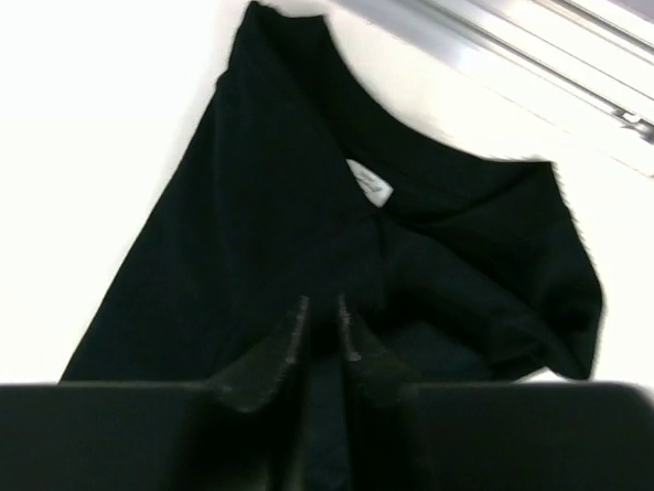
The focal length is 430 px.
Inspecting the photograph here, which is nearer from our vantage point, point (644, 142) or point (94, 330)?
point (644, 142)

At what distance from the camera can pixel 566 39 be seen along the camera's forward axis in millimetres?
210

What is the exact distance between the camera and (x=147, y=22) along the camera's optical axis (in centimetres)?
24.3

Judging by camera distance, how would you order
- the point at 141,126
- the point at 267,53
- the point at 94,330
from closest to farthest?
the point at 267,53 → the point at 141,126 → the point at 94,330

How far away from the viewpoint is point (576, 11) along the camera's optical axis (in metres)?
0.21

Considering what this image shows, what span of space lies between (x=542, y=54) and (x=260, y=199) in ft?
0.53

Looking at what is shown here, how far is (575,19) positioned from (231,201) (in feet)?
0.65

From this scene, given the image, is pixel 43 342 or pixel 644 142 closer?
pixel 644 142

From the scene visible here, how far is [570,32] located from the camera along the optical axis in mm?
209

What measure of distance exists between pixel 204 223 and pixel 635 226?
0.24m

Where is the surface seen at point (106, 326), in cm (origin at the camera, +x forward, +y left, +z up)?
(29.7, 15.3, -5.6)

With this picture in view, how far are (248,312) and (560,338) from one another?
0.17m

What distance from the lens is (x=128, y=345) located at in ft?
0.97

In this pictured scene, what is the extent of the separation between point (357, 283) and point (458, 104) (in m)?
0.11

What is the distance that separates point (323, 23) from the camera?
0.720 ft

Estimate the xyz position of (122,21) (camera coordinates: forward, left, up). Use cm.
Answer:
(24.5, 11.7, 12.8)

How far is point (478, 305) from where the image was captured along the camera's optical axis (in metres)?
0.23

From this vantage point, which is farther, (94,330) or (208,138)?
(94,330)

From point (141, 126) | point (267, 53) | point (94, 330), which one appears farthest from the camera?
point (94, 330)

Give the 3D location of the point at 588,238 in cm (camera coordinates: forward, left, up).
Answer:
(23.1, -14.2, 0.4)

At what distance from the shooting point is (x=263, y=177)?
9.32 inches

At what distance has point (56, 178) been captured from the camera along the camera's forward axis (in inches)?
11.09

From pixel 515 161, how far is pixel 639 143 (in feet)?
0.21
